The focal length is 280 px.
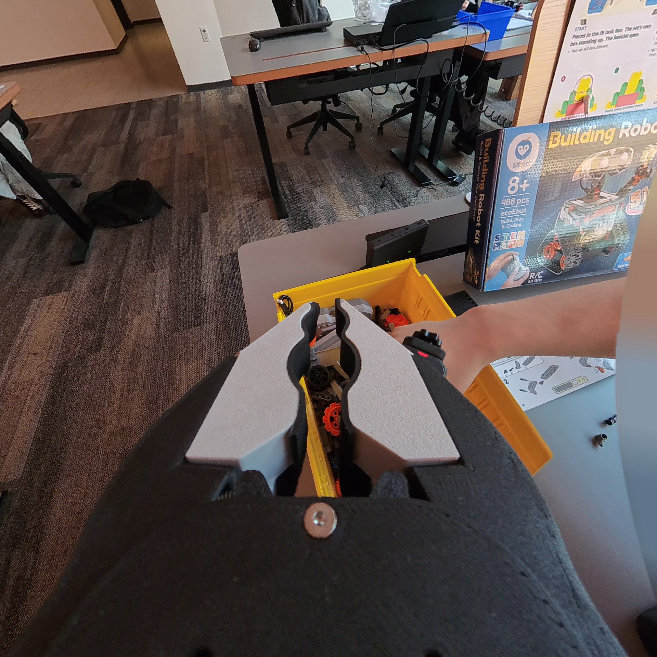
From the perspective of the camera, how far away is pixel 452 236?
57.5 centimetres

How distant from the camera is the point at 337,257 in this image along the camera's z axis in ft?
1.845

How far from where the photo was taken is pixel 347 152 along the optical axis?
2297 mm

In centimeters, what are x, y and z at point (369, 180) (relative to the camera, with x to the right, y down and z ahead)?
(30.2, -109.6, 203.6)

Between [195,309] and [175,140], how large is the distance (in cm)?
220.2

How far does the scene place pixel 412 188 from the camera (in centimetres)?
194.0

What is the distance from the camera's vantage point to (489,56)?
1308mm

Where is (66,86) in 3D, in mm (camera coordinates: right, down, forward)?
(-3605, -3336, 3793)

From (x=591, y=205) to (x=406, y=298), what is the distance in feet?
0.970

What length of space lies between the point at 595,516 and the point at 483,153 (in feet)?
1.548

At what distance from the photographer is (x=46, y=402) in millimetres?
1195

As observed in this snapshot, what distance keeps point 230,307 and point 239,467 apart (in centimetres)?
145.6

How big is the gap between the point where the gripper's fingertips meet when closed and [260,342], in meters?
0.059

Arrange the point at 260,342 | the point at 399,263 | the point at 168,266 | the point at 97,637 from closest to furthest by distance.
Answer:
the point at 97,637 → the point at 260,342 → the point at 399,263 → the point at 168,266

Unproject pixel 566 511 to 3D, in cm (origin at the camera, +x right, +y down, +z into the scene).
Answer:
(26.6, 20.5, 30.8)

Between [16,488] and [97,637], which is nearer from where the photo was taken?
[97,637]

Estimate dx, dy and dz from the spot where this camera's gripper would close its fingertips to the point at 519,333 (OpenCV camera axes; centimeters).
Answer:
(18.0, 1.9, 10.5)

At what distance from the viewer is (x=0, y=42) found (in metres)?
4.077

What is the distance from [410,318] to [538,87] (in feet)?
1.213

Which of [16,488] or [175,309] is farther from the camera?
[175,309]

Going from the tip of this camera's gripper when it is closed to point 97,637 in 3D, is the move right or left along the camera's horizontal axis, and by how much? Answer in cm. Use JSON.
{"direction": "left", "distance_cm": 3.2}

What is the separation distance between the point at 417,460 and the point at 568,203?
0.516m

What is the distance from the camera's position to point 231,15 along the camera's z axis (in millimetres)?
2973

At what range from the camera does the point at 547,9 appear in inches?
13.65

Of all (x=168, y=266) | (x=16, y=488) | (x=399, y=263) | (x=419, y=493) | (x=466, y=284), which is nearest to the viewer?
(x=419, y=493)

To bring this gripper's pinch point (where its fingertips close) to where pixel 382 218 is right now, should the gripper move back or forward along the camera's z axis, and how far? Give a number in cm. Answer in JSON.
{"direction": "forward", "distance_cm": 47.4}

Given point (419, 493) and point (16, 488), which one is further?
point (16, 488)
